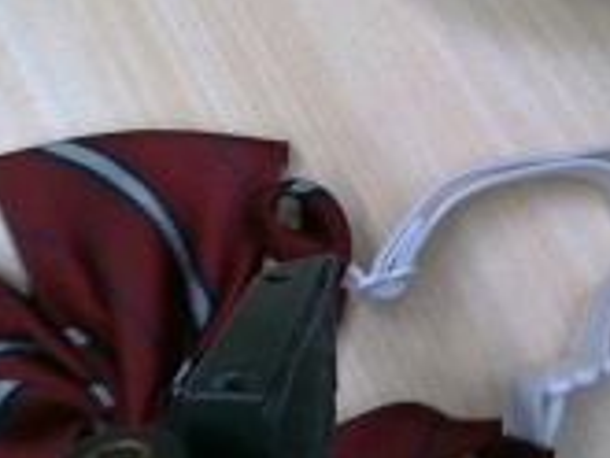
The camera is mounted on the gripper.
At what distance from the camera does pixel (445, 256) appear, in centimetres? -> It's roughly 16.3cm from the lens.
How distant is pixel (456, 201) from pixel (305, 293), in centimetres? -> I get 7.4cm.
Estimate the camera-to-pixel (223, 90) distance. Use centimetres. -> About 17.5cm.
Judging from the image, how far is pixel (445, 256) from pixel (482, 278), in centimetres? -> Looks like 0.9cm.
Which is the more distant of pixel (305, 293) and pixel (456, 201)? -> Pixel (456, 201) is the farther one.
